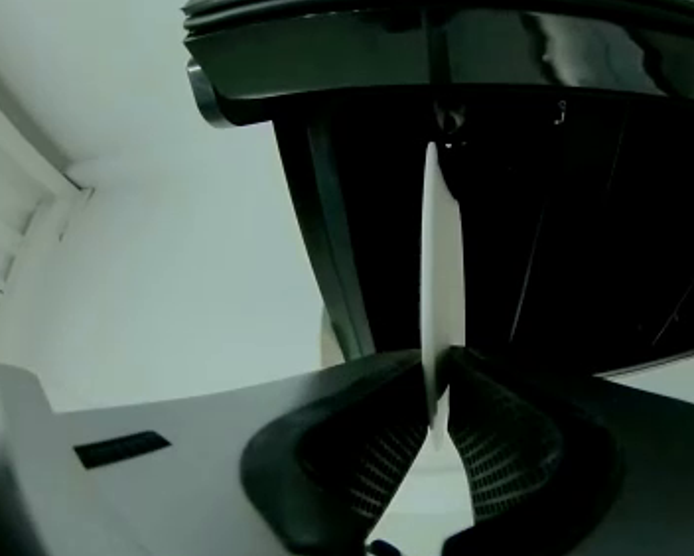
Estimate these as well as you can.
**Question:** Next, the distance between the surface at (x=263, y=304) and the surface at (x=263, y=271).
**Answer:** 0.102 m.

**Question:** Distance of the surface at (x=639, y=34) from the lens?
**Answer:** 0.047 m.

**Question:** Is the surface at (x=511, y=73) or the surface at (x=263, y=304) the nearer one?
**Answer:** The surface at (x=511, y=73).

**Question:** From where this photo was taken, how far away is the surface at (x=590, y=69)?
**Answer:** 0.069 m.

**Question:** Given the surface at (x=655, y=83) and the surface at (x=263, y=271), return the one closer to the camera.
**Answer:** The surface at (x=655, y=83).

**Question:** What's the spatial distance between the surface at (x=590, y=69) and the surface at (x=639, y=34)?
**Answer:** 0.024 m.

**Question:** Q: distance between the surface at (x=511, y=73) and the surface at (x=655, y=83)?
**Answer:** 0.070 m.

